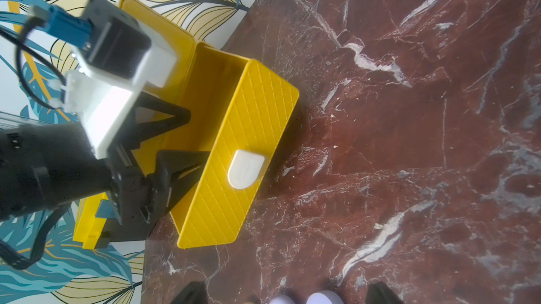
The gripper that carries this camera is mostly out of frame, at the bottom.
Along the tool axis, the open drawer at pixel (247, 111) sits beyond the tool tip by 0.144 m.
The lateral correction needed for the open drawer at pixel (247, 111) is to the left.
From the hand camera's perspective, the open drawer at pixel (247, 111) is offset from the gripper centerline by 0.034 m up.
